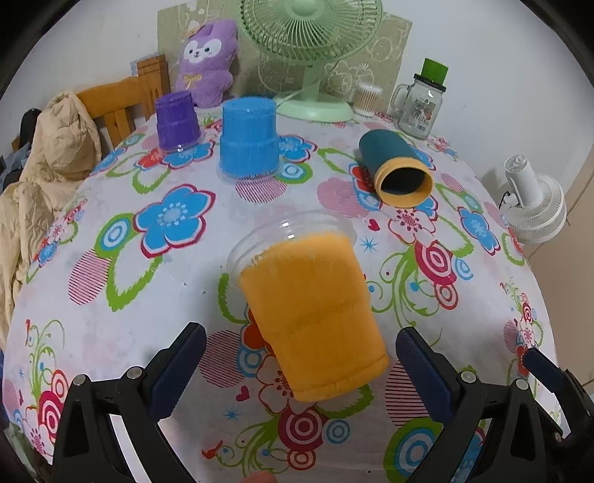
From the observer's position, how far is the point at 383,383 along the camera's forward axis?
0.129 meters

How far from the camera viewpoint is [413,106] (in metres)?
0.349

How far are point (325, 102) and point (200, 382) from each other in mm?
484

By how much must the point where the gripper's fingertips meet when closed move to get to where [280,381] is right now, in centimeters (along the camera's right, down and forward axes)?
(-1.1, 4.0, -0.5)

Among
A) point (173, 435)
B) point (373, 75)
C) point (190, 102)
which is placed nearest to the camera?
point (173, 435)

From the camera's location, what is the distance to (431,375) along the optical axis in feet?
0.235

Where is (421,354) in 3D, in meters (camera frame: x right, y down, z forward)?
(0.054, 0.042, 0.084)

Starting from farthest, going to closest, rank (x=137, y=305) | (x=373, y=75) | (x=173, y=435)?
(x=373, y=75), (x=137, y=305), (x=173, y=435)

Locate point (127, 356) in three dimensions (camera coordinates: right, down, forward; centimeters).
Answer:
(-12.2, 6.9, 11.6)

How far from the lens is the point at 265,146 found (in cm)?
20.0

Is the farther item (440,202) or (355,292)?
(440,202)

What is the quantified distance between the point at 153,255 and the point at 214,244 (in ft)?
0.185

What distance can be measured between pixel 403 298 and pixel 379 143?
0.175 meters

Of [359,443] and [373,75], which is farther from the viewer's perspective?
[373,75]

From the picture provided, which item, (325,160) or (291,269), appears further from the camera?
(325,160)

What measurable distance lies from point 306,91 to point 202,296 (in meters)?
0.420

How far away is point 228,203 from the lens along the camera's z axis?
0.209m

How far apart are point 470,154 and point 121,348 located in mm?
895

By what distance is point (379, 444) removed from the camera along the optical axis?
10.4cm

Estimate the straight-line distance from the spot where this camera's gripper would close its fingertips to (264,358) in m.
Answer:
0.035

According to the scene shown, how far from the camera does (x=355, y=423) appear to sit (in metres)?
0.113

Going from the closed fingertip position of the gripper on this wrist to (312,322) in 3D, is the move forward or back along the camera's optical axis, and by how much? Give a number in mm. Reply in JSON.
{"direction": "back", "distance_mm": 34}

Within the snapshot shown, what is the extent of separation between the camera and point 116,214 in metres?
0.188

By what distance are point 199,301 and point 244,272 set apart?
0.220 feet

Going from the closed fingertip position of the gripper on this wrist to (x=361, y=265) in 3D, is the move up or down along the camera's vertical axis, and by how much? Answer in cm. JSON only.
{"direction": "up", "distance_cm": 3.0}

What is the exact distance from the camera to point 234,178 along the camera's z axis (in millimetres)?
228

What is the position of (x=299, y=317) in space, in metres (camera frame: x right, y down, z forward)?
(0.000, 0.025, 0.097)
